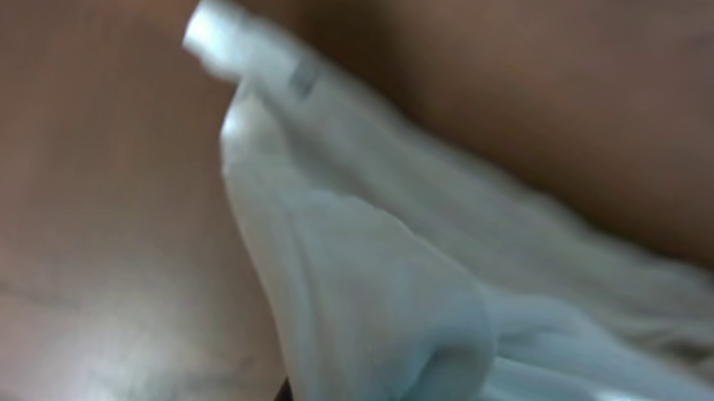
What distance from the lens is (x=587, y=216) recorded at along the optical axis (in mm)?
397

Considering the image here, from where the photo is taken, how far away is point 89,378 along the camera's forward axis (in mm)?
261

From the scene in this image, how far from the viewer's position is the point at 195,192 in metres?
0.290

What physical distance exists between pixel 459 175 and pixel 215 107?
193 mm

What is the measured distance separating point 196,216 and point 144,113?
7.6 centimetres

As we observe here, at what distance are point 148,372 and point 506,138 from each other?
32.4 centimetres

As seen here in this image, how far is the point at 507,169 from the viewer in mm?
372

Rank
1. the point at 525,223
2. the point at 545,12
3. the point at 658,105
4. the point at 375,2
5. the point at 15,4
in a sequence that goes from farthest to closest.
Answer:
the point at 658,105
the point at 545,12
the point at 525,223
the point at 375,2
the point at 15,4

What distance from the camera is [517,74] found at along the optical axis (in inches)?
15.01

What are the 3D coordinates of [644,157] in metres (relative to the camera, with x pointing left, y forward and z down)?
(-0.271, 0.424, -0.040)

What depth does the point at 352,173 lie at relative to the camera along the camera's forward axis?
12.75 inches

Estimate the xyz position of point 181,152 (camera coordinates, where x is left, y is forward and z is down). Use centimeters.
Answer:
(11.8, 28.8, -3.3)

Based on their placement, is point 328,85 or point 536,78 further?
point 536,78

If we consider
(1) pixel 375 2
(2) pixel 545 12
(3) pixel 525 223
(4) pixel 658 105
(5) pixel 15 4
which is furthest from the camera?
(4) pixel 658 105

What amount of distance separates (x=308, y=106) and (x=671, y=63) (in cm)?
37.1

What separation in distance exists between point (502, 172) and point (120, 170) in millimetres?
291

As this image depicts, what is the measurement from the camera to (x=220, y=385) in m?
0.287

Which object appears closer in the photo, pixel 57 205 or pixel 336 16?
pixel 57 205

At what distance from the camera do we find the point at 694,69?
452 mm

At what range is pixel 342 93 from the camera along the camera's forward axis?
0.325 meters

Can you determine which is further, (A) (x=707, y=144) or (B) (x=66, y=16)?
(A) (x=707, y=144)

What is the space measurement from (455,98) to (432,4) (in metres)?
0.078

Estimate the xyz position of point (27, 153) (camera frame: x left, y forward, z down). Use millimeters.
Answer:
(205, 258, -29)
